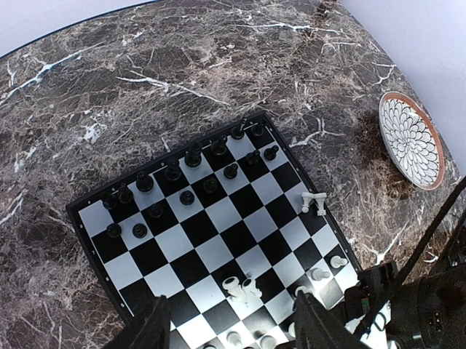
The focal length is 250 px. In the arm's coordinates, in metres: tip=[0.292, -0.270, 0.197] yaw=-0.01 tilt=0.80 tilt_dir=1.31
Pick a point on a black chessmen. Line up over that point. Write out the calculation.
Black chessmen: pixel (144, 182)
Going straight down, the gripper lands at: (192, 280)
Gap right in the image: about -0.054 m
Gap up in the image: about 0.102 m
Image right, in the arm's axes = (cos(yaw), sin(yaw)) = (cos(-0.01), sin(-0.01)) = (1.000, -0.010)
Image up, in the arm's axes = (-sin(yaw), cos(yaw)) = (0.010, 1.000)
Move = gap right * image right + gap up * image up = -0.054 * (1.000, -0.010) + 0.102 * (0.010, 1.000) = (-0.053, 0.103) m
New position = tip + move = (0.292, -0.270) + (-0.053, 0.103) = (0.239, -0.167) m
Distance to move = sqrt((-0.053)^2 + 0.103^2) = 0.116 m
Lined up before moving (within 0.02 m)? 0.116 >= 0.02, so no
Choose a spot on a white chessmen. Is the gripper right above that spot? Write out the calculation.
White chessmen: pixel (308, 196)
Going straight down, the gripper lands at: (192, 280)
Gap right in the image: about 0.137 m
Gap up in the image: about 0.094 m
Image right, in the arm's axes = (cos(yaw), sin(yaw)) = (cos(-0.01), sin(-0.01)) = (1.000, -0.010)
Image up, in the arm's axes = (-sin(yaw), cos(yaw)) = (0.010, 1.000)
Move = gap right * image right + gap up * image up = 0.137 * (1.000, -0.010) + 0.094 * (0.010, 1.000) = (0.138, 0.093) m
New position = tip + move = (0.292, -0.270) + (0.138, 0.093) = (0.430, -0.177) m
Distance to move = sqrt(0.138^2 + 0.093^2) = 0.166 m
Lined up (within 0.02 m)? 0.166 >= 0.02, so no
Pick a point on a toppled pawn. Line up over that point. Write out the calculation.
Toppled pawn: pixel (230, 172)
Going straight down, the gripper lands at: (192, 280)
Gap right in the image: about 0.040 m
Gap up in the image: about 0.119 m
Image right, in the arm's axes = (cos(yaw), sin(yaw)) = (cos(-0.01), sin(-0.01)) = (1.000, -0.010)
Image up, in the arm's axes = (-sin(yaw), cos(yaw)) = (0.010, 1.000)
Move = gap right * image right + gap up * image up = 0.040 * (1.000, -0.010) + 0.119 * (0.010, 1.000) = (0.041, 0.119) m
New position = tip + move = (0.292, -0.270) + (0.041, 0.119) = (0.333, -0.151) m
Distance to move = sqrt(0.041^2 + 0.119^2) = 0.126 m
Lined up before moving (within 0.02 m)? 0.126 >= 0.02, so no
